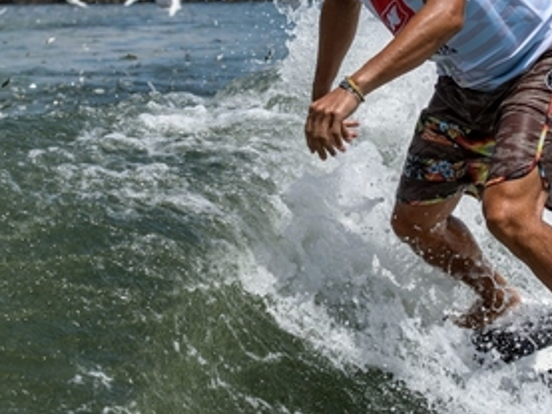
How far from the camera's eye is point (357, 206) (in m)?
5.55

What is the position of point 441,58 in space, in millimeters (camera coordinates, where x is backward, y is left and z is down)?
(-4588, -572, -513)

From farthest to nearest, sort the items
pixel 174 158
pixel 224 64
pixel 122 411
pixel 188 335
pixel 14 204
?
pixel 224 64 → pixel 174 158 → pixel 14 204 → pixel 188 335 → pixel 122 411

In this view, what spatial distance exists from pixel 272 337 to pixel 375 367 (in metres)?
0.41

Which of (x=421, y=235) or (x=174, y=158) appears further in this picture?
(x=174, y=158)

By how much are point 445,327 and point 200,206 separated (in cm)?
159

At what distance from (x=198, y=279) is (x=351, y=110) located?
5.22 ft

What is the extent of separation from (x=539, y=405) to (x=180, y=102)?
7.23 m

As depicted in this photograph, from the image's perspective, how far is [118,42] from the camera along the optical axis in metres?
27.4

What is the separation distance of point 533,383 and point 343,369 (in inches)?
28.0

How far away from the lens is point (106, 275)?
202 inches

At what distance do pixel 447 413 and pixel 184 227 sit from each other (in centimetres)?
169

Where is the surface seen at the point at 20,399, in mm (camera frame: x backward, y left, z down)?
(-3949, 746, 561)

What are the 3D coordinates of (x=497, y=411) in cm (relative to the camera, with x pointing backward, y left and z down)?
(-470, -77, 71)

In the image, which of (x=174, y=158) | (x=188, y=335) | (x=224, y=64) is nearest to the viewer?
(x=188, y=335)

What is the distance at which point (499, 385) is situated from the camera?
15.9 ft

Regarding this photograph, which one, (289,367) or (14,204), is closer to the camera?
(289,367)

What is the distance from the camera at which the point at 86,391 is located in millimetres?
4058

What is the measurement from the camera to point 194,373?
4504 millimetres

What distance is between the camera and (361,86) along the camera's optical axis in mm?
3996

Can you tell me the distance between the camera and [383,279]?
546cm

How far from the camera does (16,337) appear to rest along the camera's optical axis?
4363 mm
